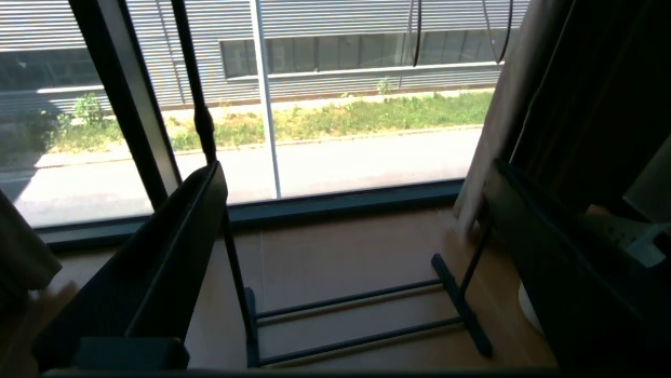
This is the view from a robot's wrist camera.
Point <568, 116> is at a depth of 101.7cm.
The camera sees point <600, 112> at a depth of 102.2cm.
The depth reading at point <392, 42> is 112.5cm.
